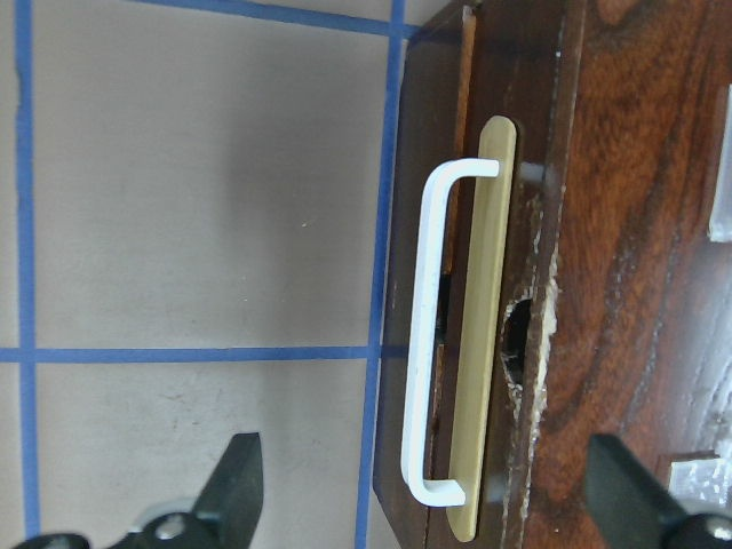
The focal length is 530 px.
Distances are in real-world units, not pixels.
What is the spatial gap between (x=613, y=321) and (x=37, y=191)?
1.132 feet

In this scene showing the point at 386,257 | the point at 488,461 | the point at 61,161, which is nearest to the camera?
the point at 488,461

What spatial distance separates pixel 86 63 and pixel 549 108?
0.29 m

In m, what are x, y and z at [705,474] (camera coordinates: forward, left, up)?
(0.235, -0.149, -0.088)

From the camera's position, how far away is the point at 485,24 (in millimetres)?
261

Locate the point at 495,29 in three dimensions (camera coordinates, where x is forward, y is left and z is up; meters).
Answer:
(0.251, -0.060, 0.117)

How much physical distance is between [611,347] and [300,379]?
0.25 m

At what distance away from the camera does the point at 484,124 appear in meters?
0.26

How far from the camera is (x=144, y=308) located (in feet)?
1.21

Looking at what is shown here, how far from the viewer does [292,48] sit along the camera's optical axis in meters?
0.37

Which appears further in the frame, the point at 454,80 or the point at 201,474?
the point at 201,474

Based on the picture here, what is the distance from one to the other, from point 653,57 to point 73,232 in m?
0.34

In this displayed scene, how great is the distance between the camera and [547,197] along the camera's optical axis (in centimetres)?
20.6

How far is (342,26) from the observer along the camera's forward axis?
0.37 m

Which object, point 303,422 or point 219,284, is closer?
point 219,284

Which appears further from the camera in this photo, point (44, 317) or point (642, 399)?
point (44, 317)

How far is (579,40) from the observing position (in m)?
0.19

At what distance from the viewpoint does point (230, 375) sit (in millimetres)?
389

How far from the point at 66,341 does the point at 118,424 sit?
69mm

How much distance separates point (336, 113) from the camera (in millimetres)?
381

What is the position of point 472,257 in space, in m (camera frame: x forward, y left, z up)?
(0.259, -0.051, 0.009)

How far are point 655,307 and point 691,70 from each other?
0.09m

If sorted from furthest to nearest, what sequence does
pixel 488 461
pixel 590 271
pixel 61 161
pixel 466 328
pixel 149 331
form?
pixel 149 331 > pixel 61 161 > pixel 466 328 > pixel 488 461 > pixel 590 271
